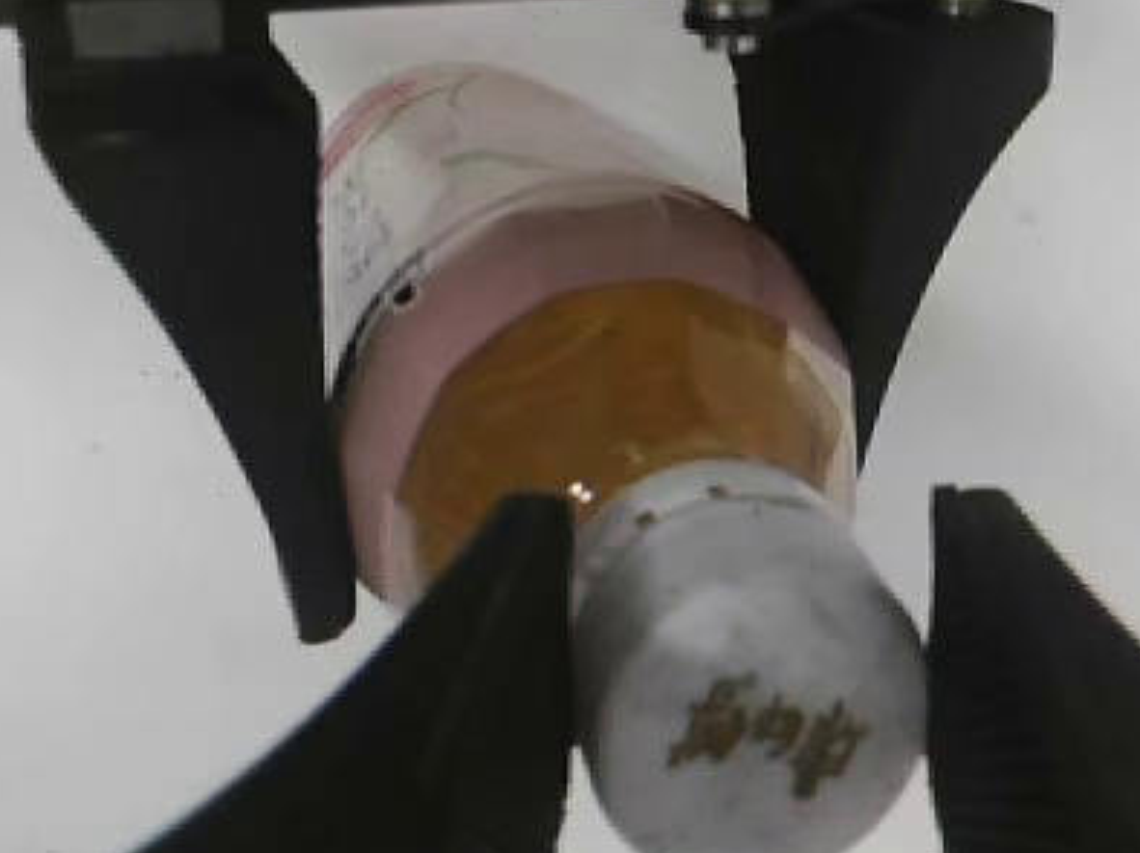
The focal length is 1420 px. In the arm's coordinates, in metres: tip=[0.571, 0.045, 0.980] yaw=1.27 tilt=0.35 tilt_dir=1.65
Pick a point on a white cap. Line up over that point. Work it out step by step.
White cap: pixel (750, 721)
Going straight down, the gripper lands at: (756, 605)
Gap right in the picture ≈ -0.004 m
Gap up in the picture ≈ -0.004 m
Picture right, in the arm's axes = (cos(yaw), sin(yaw)) = (cos(1.27), sin(1.27)) = (0.296, 0.955)
Picture up, in the arm's axes = (-sin(yaw), cos(yaw)) = (-0.955, 0.296)
Move = gap right * picture right + gap up * picture up = -0.004 * (0.296, 0.955) + (-0.004) * (-0.955, 0.296) = (0.003, -0.005) m
New position = tip + move = (0.571, 0.045) + (0.003, -0.005) = (0.574, 0.040) m
Length of the move = sqrt(0.003^2 + (-0.005)^2) = 0.006 m
Lined up to begin with (within 0.02 m)? 0.006 < 0.02, so yes
